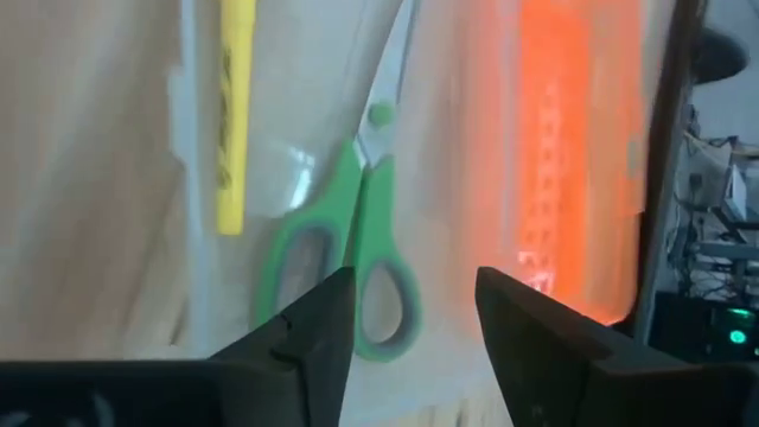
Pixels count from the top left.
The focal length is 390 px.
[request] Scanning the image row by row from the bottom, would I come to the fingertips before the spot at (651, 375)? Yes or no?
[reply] No.
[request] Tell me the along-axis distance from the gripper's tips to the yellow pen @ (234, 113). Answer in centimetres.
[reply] 4.9 centimetres more.
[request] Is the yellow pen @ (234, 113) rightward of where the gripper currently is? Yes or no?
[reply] no
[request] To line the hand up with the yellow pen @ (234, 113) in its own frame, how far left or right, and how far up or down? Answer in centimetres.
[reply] It's 6.4 centimetres left and 4.2 centimetres up in the gripper's frame.
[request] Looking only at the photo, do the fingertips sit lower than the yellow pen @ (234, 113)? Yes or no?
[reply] Yes.
